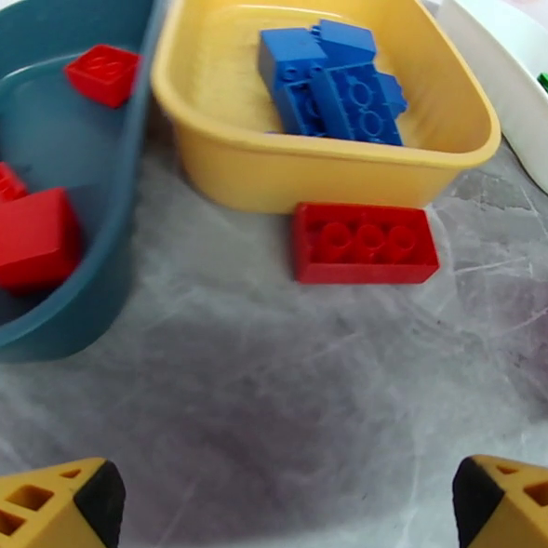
If the small red studded plastic brick @ <33, 234> and the red lego @ <346, 244> were both pushed rightward across the camera's view, which of the red lego @ <346, 244> or the small red studded plastic brick @ <33, 234> would be in the lead?
The red lego
Answer false or true: the red lego @ <346, 244> is to the right of the small red studded plastic brick @ <33, 234>.
True
